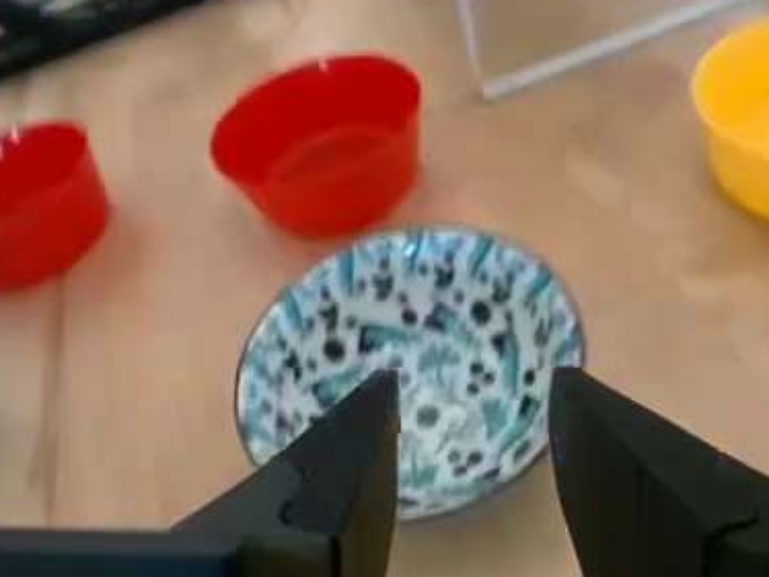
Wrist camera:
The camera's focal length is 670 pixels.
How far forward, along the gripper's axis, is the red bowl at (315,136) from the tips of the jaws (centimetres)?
32.8 centimetres.
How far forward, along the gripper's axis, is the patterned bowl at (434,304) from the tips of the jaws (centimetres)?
15.8 centimetres.
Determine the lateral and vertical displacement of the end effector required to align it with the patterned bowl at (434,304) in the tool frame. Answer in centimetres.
Right 0.2 centimetres; down 4.9 centimetres.
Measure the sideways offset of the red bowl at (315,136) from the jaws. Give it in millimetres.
Left 66 millimetres.
